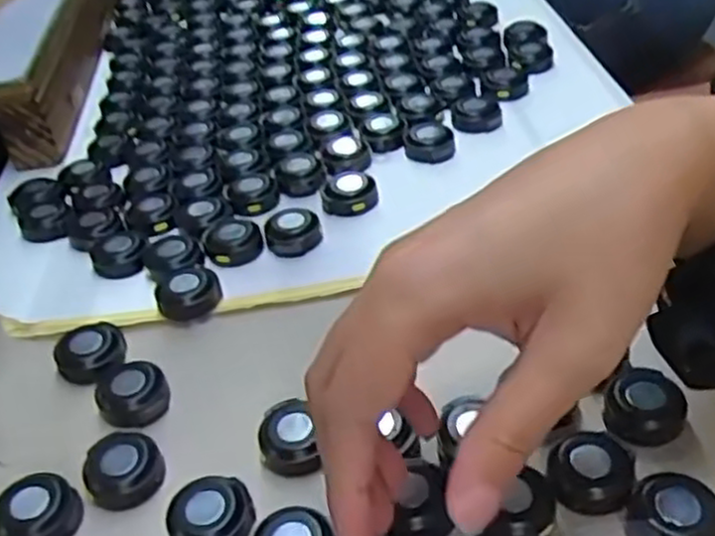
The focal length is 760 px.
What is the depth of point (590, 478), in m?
0.258
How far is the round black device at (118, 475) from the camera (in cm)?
29.3
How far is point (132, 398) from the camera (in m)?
0.314
